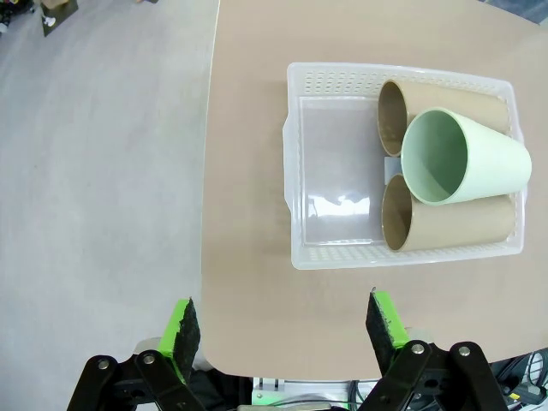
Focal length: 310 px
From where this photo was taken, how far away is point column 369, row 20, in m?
0.360 meters from the camera.
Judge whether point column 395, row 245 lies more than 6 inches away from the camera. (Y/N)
Y
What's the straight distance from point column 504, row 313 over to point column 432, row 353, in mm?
Roughly 412 millimeters.
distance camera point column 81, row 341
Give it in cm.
About 123.9 centimeters from the camera.
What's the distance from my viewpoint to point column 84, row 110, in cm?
Somewhere near 121.6 centimeters.
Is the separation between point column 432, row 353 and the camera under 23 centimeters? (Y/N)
Y
